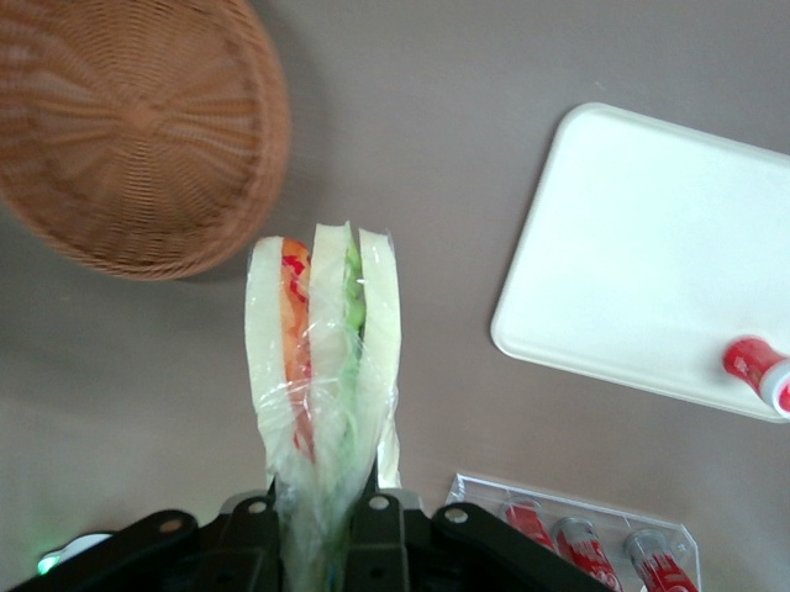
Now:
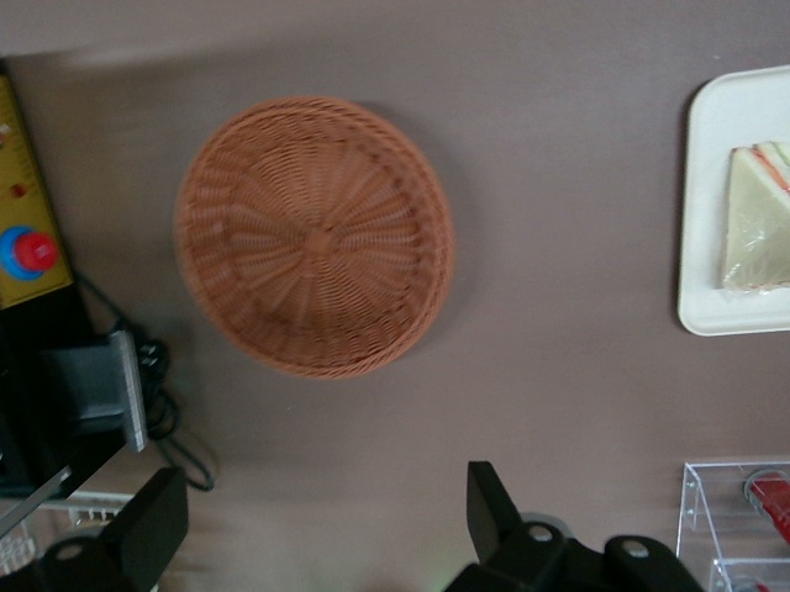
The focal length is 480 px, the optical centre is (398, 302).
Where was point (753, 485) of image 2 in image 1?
[510, 508]
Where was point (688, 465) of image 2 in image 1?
[459, 476]
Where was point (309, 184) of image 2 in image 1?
[148, 46]
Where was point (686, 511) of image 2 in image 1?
hidden
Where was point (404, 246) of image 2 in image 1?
[237, 158]
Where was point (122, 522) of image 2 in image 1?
on the gripper
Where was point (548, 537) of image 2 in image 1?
on the gripper
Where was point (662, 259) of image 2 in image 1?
[493, 267]
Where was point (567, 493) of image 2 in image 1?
hidden
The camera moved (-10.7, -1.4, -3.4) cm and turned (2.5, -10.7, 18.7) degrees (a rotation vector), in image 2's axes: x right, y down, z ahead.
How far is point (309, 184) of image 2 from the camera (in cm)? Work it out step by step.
Same point in image 1: (148, 46)
Lens distortion: small
Corrected for the turn = (148, 46) rotated by (-2.5, 10.7, -18.7) degrees = (198, 162)
Parallax in x = 198 - 309 = -111 px
Pixels from centre = 198 - 398 = -200 px
Depth = (focal length * move right - pixels from centre * move ahead) / parallax = (480 * (-10.7) - (-200) * (-3.4)) / (-111) = (-5136 - 680) / (-111) = -5816 / (-111) = 52.4 cm
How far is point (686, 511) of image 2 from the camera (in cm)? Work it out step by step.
Same point in image 1: hidden, so can't triangulate
Depth by eye ≈ 60.2 cm
